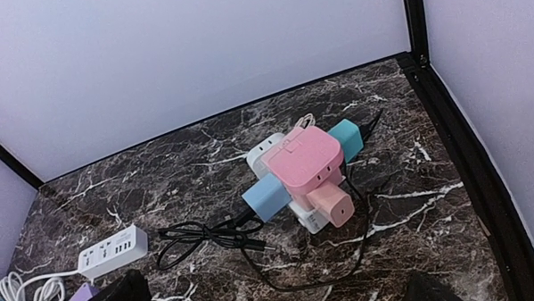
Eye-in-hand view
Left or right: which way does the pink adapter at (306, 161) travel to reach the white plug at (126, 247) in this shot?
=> left
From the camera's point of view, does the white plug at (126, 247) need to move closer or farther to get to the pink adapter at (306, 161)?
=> closer
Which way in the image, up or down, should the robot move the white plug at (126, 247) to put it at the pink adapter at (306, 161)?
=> up
